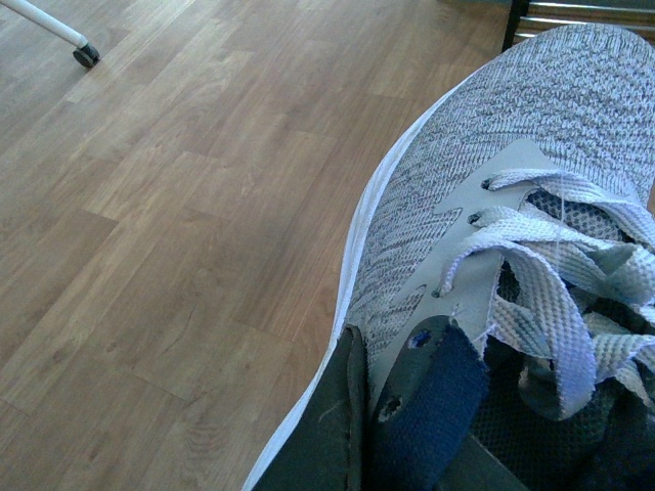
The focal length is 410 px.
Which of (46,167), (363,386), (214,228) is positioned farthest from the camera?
(46,167)

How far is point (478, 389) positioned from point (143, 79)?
47.80 inches

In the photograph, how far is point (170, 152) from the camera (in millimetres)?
876

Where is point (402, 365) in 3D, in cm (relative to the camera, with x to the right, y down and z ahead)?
(1.3, 2.0, 7.1)

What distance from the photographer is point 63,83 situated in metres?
1.124

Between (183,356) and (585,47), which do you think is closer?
(585,47)

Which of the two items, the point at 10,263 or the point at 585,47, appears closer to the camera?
the point at 585,47

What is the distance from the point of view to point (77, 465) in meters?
0.555

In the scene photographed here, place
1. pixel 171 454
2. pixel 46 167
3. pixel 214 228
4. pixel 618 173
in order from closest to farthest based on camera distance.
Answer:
pixel 618 173 < pixel 171 454 < pixel 214 228 < pixel 46 167

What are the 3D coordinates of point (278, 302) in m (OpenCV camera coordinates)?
(-0.075, 0.081, 0.638)

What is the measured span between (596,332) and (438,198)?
4.9cm

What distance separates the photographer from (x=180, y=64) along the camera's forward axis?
106.9 centimetres

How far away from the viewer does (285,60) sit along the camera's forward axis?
0.990 meters

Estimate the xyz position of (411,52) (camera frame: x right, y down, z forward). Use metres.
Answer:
(0.192, -0.447, 0.918)

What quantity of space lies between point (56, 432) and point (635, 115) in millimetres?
737

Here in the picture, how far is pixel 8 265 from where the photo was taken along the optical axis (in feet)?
2.571

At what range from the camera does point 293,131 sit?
839 mm

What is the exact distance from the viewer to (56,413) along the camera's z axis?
0.602 metres

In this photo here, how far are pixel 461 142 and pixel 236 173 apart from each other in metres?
0.725

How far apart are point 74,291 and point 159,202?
0.222m

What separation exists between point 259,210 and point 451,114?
631 mm

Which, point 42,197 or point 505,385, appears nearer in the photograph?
point 505,385

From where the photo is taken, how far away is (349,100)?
86.2 centimetres
